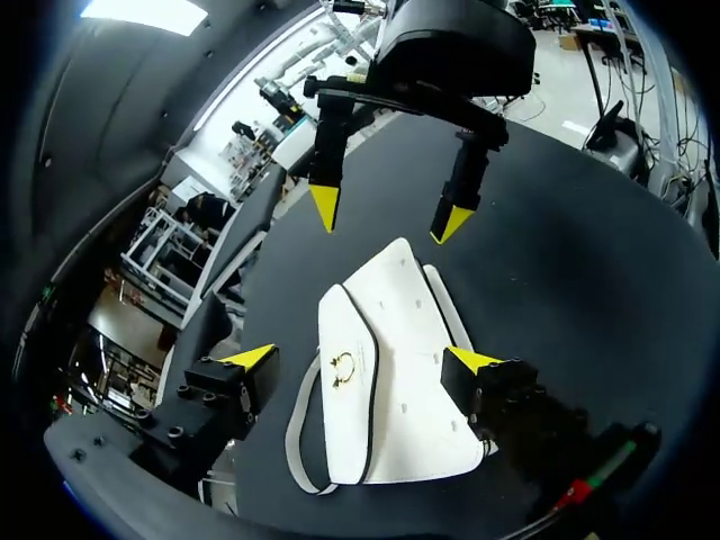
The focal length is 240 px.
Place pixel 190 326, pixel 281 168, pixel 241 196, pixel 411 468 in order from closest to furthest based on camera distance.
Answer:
pixel 411 468 < pixel 190 326 < pixel 281 168 < pixel 241 196

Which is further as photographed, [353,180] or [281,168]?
[281,168]

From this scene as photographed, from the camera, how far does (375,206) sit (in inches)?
16.49

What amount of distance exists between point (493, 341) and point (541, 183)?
0.640 ft

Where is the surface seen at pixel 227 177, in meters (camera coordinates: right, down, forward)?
(-3.163, -2.174, 4.794)

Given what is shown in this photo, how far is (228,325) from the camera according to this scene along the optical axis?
42.20 inches

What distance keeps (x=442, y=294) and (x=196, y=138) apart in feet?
20.048

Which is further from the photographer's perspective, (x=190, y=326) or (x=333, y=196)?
(x=190, y=326)

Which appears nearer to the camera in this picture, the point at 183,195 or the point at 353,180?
the point at 353,180

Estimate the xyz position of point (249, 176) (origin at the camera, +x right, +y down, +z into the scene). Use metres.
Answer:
(-2.600, -2.159, 4.889)

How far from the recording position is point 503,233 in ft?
0.723

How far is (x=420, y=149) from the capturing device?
17.09 inches

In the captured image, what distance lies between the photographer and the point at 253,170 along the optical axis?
480.9 centimetres

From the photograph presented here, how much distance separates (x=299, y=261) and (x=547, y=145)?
1.660 feet

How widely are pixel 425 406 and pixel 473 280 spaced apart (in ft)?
0.450

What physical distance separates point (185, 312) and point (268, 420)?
277.0 centimetres

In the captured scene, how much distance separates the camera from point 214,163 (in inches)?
176.36

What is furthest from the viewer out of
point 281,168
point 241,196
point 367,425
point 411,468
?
point 241,196

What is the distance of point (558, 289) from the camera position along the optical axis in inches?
6.00

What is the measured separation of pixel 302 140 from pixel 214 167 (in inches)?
185.05

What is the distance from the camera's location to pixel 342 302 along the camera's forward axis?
9.30 inches

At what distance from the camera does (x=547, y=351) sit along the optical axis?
0.136 metres

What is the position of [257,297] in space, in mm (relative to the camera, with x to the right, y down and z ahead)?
(-259, 75, 561)
